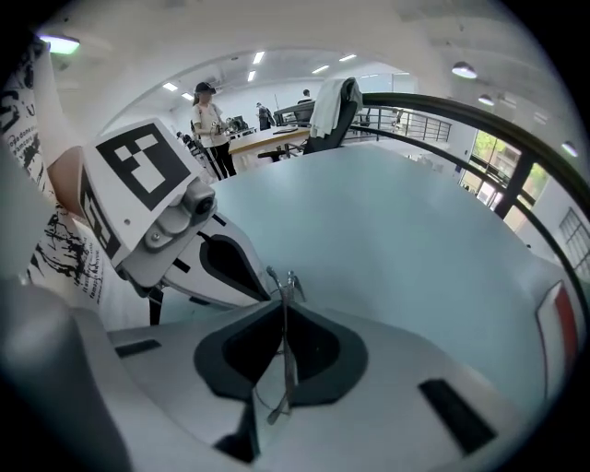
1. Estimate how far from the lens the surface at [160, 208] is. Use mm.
71 mm
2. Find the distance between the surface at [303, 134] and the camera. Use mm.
1102 mm
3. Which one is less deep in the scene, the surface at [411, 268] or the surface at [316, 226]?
the surface at [411, 268]
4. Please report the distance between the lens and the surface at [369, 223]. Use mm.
224 mm
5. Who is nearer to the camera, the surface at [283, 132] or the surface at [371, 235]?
the surface at [371, 235]
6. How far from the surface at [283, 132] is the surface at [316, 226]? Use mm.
1403 mm
